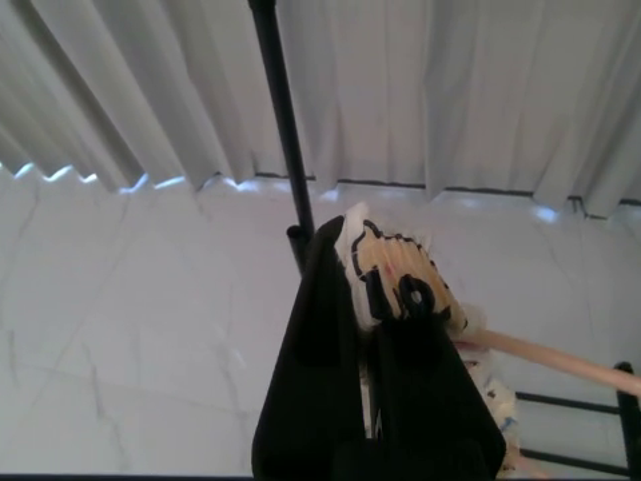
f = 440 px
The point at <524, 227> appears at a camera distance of 1.509 m.
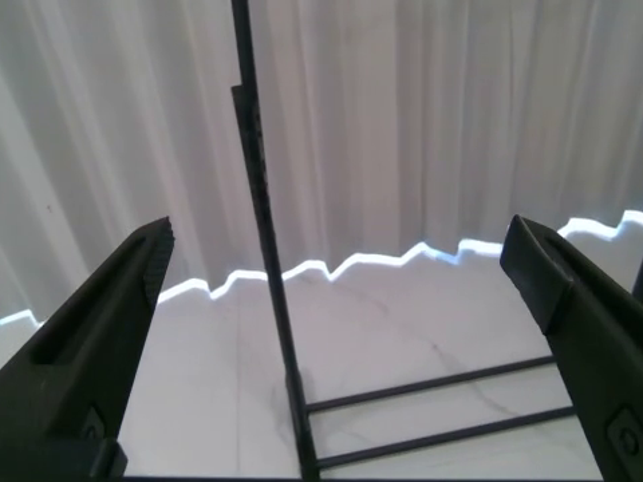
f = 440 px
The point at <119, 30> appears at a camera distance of 1.146 m.
